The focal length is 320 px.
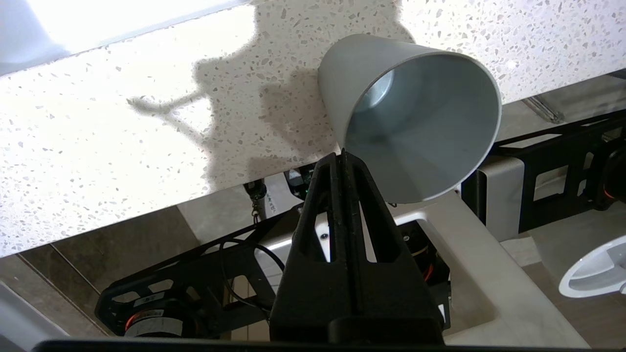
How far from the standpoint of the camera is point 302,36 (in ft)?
0.74

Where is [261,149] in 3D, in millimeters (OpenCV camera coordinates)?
(-43, -27, 265)

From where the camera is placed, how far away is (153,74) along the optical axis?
220mm

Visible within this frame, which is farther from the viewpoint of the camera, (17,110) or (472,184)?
(472,184)

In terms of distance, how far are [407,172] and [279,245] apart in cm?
25.2

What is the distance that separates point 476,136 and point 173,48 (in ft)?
0.65

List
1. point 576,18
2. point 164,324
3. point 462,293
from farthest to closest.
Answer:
point 164,324
point 462,293
point 576,18

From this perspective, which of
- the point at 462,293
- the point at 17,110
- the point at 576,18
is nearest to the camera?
the point at 17,110

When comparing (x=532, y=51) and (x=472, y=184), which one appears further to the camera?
(x=472, y=184)

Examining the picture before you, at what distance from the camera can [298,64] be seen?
0.23 meters

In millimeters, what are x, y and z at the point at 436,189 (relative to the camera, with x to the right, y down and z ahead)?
(66, 4, 170)

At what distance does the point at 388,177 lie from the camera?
0.597 feet

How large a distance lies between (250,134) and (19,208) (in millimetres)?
194

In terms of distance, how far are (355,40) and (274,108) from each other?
3.16 inches

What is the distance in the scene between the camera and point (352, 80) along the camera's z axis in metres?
0.15

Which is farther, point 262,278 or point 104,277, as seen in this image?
point 104,277

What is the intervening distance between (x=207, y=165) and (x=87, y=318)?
62.9 cm

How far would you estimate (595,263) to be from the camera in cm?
128.3

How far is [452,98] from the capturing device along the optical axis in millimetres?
179

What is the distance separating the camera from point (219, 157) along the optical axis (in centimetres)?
26.2

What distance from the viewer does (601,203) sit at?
1.554 feet

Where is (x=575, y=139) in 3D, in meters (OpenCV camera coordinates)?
(0.352, -0.058, 0.422)

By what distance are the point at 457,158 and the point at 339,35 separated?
0.408ft
